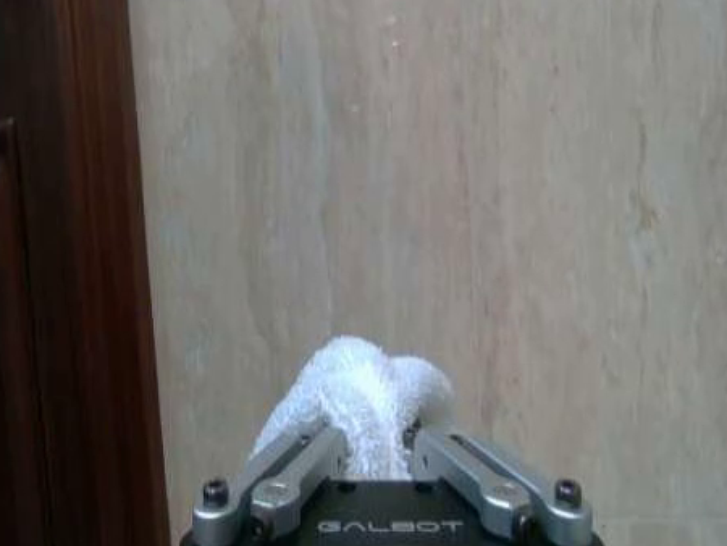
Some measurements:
Input: What's the camera depth reading for the point at (259, 220)?
1: 150.2 cm
2: 295.8 cm
3: 76.3 cm
4: 38.8 cm
Output: 4
Input: What's the as-the-crow-flies distance from the point at (508, 233) to the point at (322, 67)?
1: 2.6 cm
2: 8.6 cm
3: 15.9 cm
4: 4.7 cm
Output: 3
Input: Tell me the distance from the viewpoint to the point at (96, 482).
1: 83.5 cm
2: 40.7 cm
Output: 2
Input: Work out how far the point at (249, 15) is from the camera's viewpoint.
1: 37.6 cm
2: 73.5 cm
3: 143.9 cm
4: 19.2 cm
Output: 1
